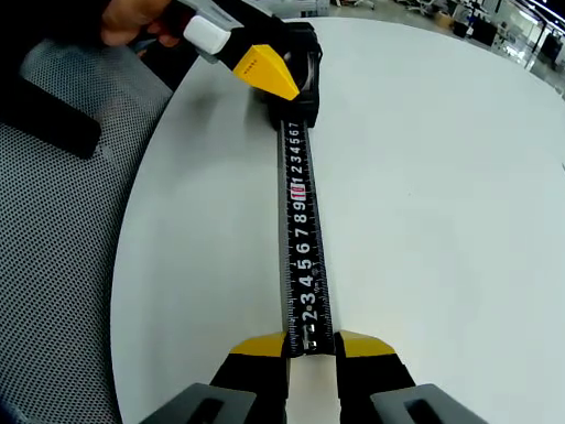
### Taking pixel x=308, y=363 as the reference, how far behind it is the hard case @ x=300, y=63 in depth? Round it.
0.04 meters

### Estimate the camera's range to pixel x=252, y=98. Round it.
0.23 meters

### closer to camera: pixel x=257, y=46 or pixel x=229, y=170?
Pixel x=257, y=46

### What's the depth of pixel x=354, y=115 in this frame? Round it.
0.20 meters

